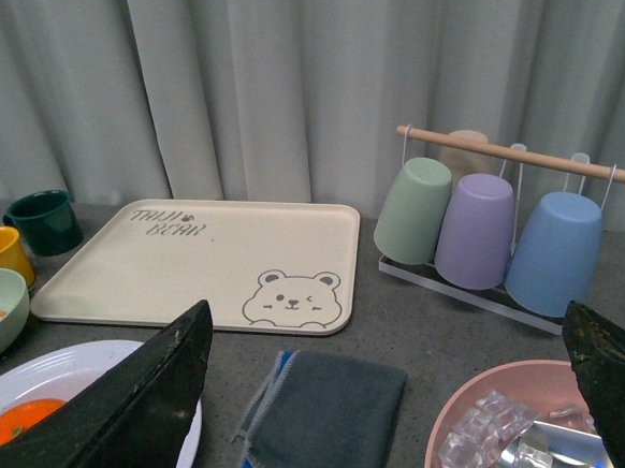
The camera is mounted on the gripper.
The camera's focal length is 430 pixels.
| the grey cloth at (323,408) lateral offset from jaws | Left: 2.6 centimetres. |
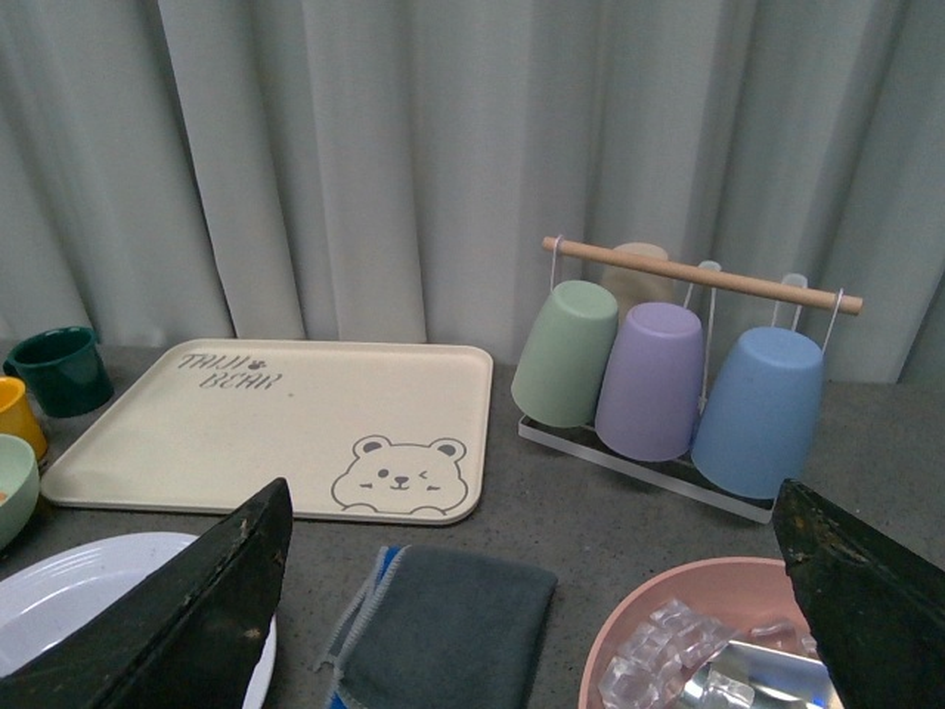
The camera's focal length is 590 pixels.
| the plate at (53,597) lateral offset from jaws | Left: 30.0 centimetres. |
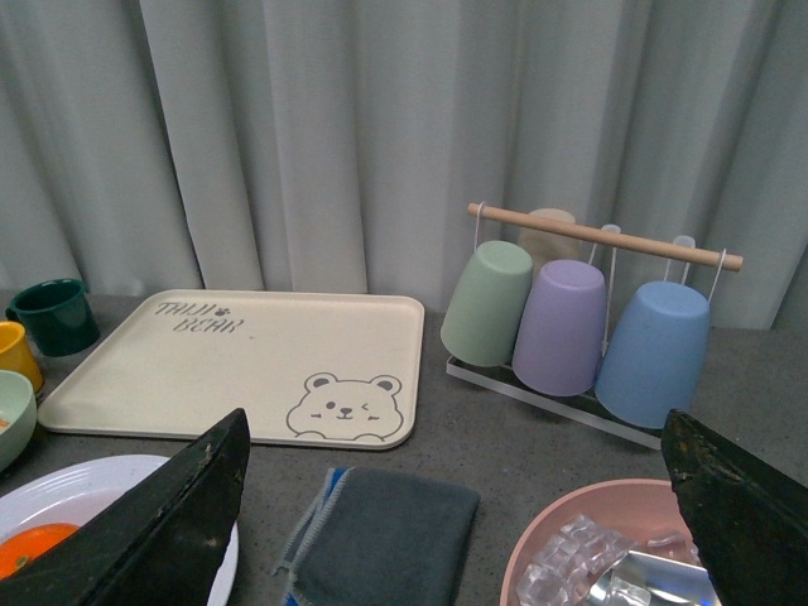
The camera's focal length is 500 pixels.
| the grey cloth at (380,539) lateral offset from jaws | Left: 2.6 centimetres. |
